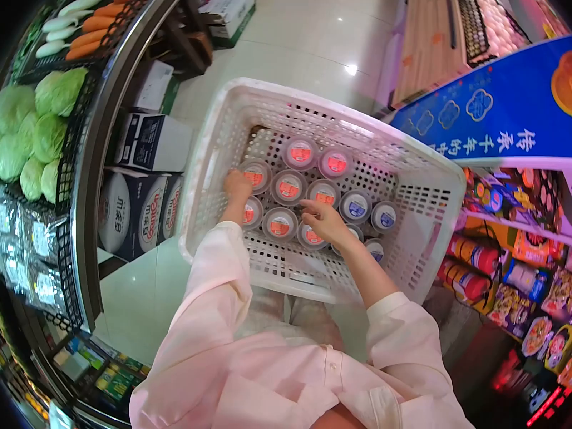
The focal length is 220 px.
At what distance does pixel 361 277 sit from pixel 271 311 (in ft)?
1.244

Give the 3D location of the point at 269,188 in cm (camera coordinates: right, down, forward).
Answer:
(-4.4, -7.1, 59.9)

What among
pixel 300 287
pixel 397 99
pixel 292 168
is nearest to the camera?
pixel 300 287

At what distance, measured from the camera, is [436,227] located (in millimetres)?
440

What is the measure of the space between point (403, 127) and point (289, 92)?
1.998ft

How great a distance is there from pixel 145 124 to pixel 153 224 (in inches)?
18.16

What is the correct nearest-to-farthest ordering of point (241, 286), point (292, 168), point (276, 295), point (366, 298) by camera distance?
point (241, 286), point (366, 298), point (292, 168), point (276, 295)

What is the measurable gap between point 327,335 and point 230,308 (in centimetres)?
39.8

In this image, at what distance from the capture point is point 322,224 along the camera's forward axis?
0.410 m

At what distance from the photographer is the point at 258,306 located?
624mm

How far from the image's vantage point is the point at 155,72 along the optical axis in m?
0.766

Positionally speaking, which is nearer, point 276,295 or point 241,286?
point 241,286

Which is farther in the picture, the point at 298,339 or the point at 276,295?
the point at 276,295

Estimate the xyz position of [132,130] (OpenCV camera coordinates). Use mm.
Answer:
(-687, -382, 754)

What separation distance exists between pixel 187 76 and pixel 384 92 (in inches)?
43.96

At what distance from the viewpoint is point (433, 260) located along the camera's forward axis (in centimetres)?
41.7

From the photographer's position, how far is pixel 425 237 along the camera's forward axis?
1.552ft

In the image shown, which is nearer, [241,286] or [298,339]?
[241,286]

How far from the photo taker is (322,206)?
43.6 centimetres

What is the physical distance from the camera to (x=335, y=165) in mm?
569

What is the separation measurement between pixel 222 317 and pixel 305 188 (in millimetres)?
431

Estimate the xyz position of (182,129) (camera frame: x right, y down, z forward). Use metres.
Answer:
(-0.546, -0.448, 1.003)

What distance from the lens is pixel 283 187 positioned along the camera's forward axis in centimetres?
57.6
